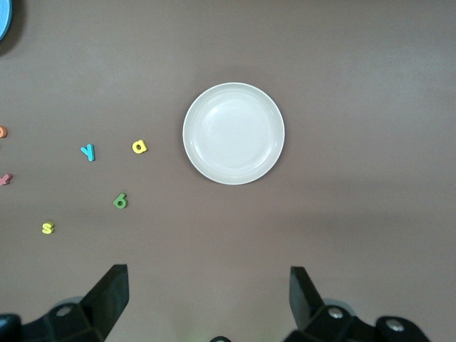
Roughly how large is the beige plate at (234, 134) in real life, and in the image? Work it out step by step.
Physical span ≈ 20.0 cm
Opposite edges: (182, 133), (284, 133)
Span in pixels = 284 - 182 = 102 px
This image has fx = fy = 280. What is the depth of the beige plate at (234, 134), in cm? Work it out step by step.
Distance from the camera = focal length · physical span / span in pixels = 280 · 20.0 / 102 = 54.9 cm
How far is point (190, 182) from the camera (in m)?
0.583
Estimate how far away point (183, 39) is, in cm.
52.7
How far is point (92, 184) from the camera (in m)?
0.589
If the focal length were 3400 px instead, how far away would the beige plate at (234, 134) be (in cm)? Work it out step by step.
Distance from the camera = focal length · physical span / span in pixels = 3400 · 20.0 / 102 = 666.7 cm
